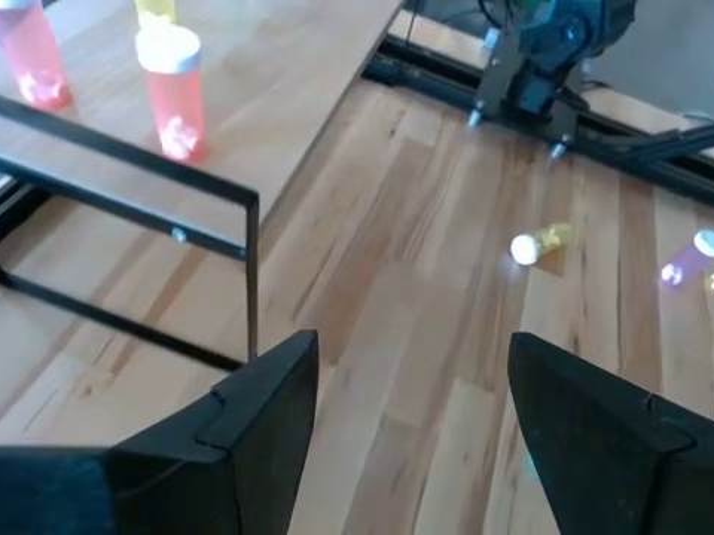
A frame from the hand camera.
If this photo were rotated 90 degrees counterclockwise, would the red-pink bottle at (30, 37) be below or above the white cap at (165, 42)?
[a] above
[b] below
b
Suppose the image is cut down the middle and the two halves trade places. Would the red-pink bottle at (30, 37) then sit in the right-hand half?
[a] no
[b] yes
b
